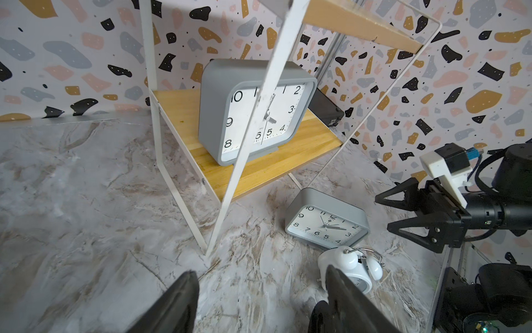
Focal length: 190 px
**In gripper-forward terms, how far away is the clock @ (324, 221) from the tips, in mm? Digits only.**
219

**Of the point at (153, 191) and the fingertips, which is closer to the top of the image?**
the point at (153, 191)

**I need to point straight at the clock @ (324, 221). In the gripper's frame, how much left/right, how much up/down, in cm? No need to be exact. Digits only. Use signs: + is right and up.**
[+12, -15]

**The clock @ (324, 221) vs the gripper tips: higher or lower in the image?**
higher

